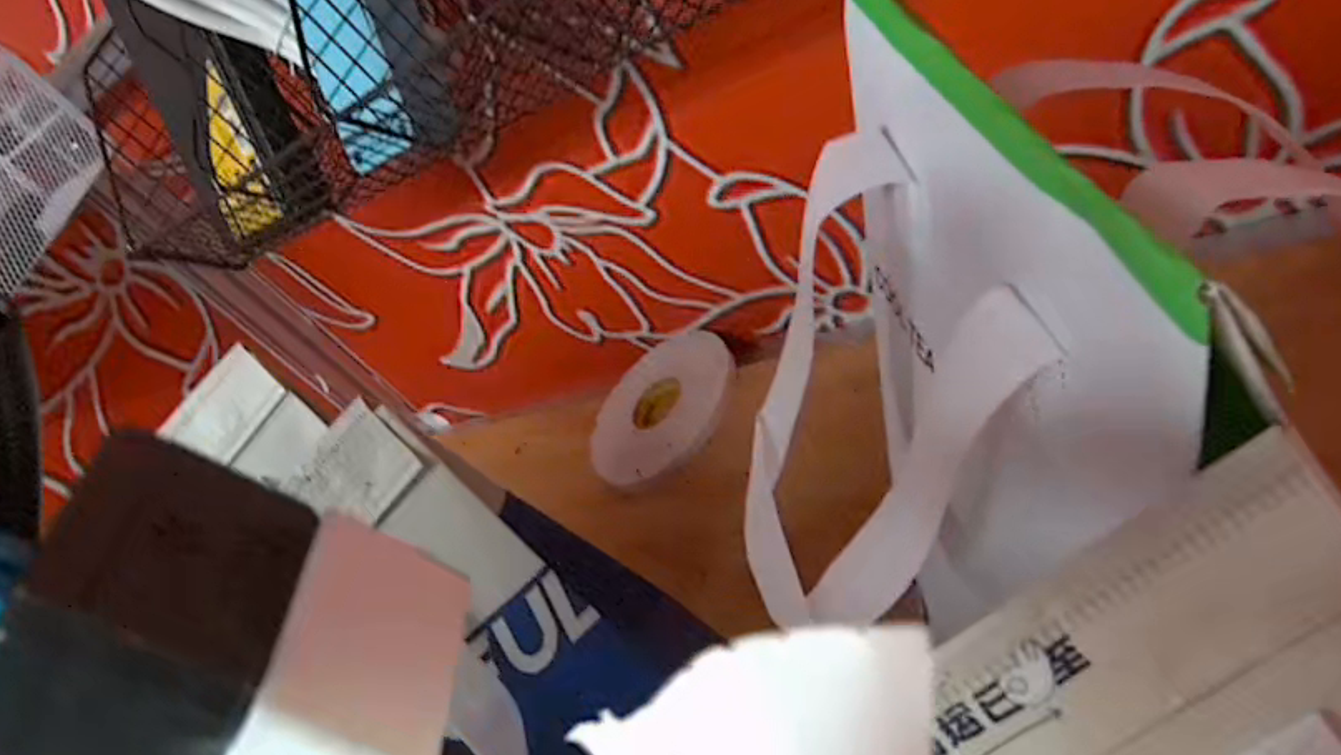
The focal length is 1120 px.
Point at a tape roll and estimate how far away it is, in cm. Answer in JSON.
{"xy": [655, 419], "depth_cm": 77.4}
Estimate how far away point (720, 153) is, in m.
0.660
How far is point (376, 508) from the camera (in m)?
0.412
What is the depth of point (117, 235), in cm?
91.7
